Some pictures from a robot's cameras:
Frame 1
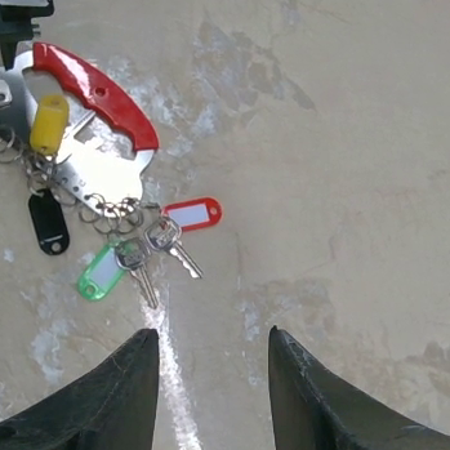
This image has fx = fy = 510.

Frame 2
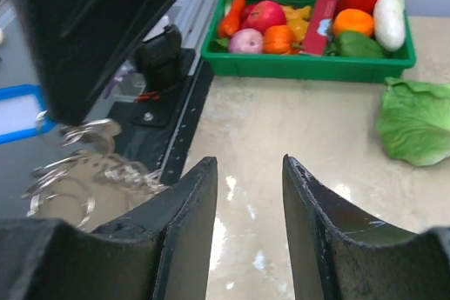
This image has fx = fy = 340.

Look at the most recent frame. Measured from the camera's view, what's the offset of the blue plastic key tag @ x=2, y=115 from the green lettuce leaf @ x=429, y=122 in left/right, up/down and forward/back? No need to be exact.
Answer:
Left by 13 inches, up by 0 inches and back by 13 inches.
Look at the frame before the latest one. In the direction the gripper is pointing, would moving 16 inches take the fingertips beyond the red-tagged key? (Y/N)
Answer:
Y.
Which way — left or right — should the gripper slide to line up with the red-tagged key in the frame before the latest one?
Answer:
Left.
